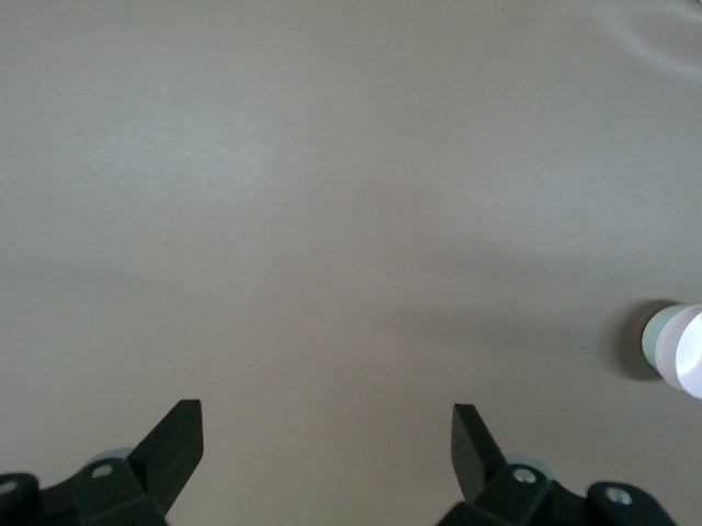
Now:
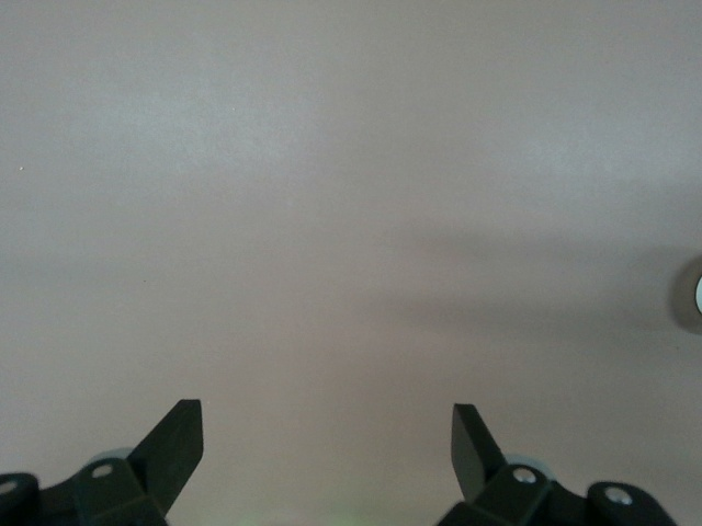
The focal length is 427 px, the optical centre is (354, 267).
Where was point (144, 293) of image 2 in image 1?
[96, 330]
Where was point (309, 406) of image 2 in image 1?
[259, 446]
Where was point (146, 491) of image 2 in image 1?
on the gripper
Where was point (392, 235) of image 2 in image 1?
[342, 277]
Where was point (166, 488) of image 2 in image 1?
on the gripper
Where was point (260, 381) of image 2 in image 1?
[210, 420]
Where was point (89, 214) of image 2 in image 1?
[44, 251]
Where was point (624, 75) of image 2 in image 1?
[565, 129]
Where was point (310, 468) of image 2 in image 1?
[259, 510]
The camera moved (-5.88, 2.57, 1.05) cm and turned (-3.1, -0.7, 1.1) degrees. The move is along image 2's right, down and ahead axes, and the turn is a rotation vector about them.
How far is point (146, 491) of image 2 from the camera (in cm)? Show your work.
Same point in image 1: it moves with the camera, so can't triangulate
Depth by eye ≈ 11.5 cm
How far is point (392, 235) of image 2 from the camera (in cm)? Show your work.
Same point in image 1: (342, 277)
Lens distortion: small
Without the rotation = (342, 277) rotated by (3.1, 0.7, -1.1) degrees = (347, 254)
Parallax in x = 347 − 392 = -45 px
Pixels from centre = 347 − 354 = -7 px
Depth = (focal length × move right − pixels from centre × move ahead) / parallax = (427 × (-5.88) − (-7) × 1.05) / (-45) = (-2510.76 − (-7.35)) / (-45) = -2503.41 / (-45) = 55.6 cm
